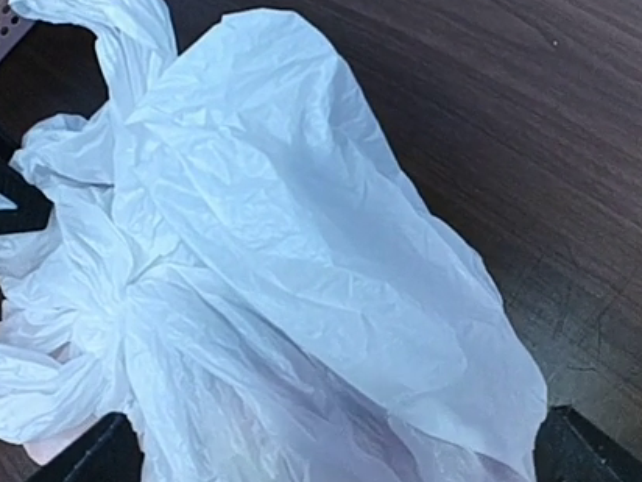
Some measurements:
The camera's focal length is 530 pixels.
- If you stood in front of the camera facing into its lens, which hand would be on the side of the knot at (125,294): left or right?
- Right.
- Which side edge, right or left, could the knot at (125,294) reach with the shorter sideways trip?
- Left.
